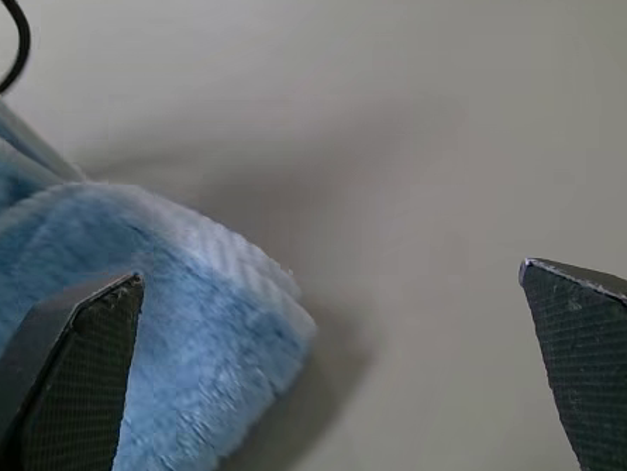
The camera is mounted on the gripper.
dist point column 78, row 247 to the towel at pixel column 51, row 279? (Unit: inches)
0.5 inches.
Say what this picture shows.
An open gripper with dark fingers is positioned over a soft blue towel on a light grey surface.
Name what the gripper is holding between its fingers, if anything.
Nothing; the fingers are open.
Say the depth of the towel at pixel column 51, row 279. (Unit: inches)
6.6 inches.
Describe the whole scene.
A fluffy blue cloth with a paler edge, which looks like a towel, lies on a plain light grey surface at the left of the view. Two dark, ridged gripper fingers reach in from the left and right sides, spread apart. Part of a thin black curved object, like a cable, shows in the top left corner.
